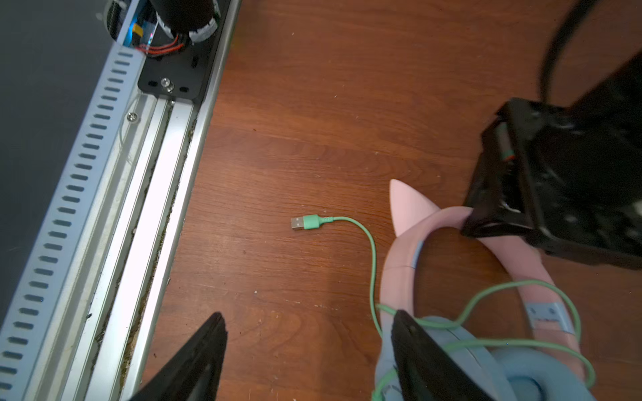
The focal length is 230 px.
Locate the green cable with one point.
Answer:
(372, 257)

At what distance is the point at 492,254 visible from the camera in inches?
9.54

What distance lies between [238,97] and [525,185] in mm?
271

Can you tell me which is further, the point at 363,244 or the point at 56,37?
the point at 56,37

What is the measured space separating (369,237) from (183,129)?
0.772 feet

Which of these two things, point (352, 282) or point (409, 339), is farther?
point (352, 282)

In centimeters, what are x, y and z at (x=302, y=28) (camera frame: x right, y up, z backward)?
(-0.7, 20.3, -29.3)

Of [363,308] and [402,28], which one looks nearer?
[363,308]

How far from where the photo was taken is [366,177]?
0.833 feet

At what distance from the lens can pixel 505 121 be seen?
6.28 inches

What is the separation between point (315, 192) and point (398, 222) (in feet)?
0.29

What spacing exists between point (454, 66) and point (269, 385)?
15.79 inches

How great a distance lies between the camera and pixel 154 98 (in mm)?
258

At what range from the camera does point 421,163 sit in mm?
260

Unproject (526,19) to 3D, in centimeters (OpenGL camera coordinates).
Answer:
(30.6, 22.9, -31.3)

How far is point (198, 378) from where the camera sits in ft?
0.23

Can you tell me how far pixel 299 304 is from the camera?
0.22 m

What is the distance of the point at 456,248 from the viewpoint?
0.24 meters
